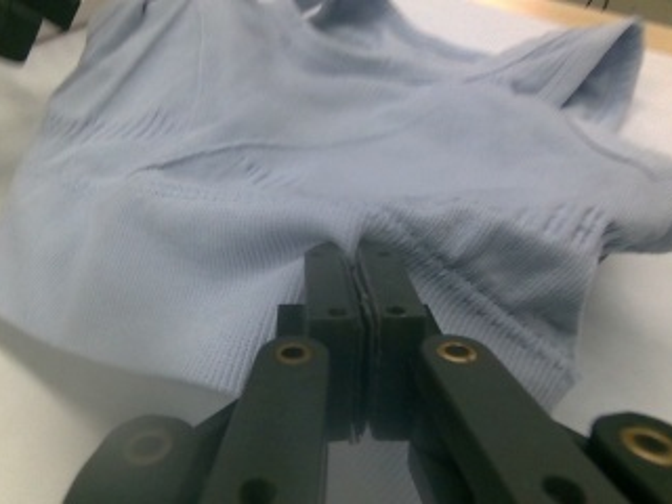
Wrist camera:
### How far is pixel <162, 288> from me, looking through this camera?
12.3 cm.

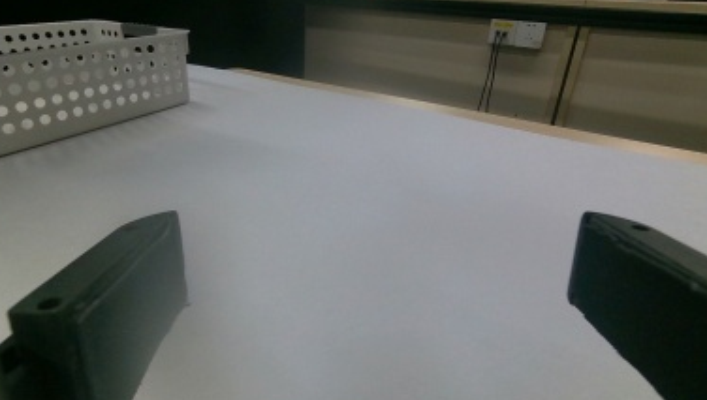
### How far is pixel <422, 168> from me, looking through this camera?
35.3 cm.

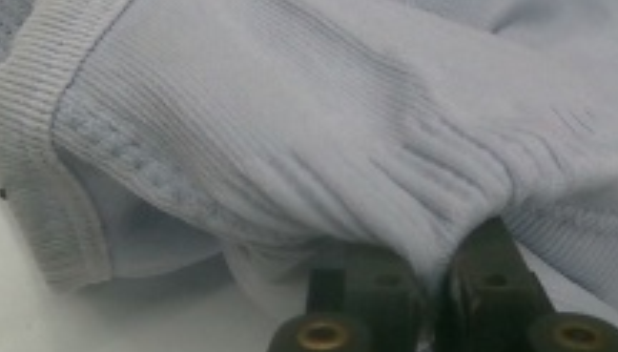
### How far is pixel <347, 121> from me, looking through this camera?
10.3 cm.

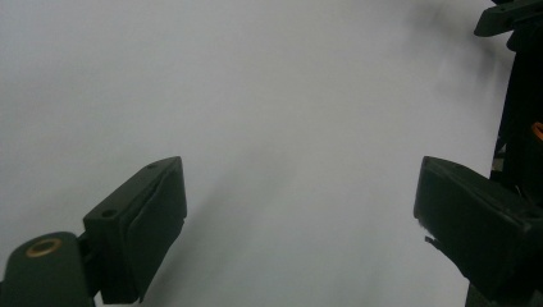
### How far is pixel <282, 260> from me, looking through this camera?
13.9 cm.

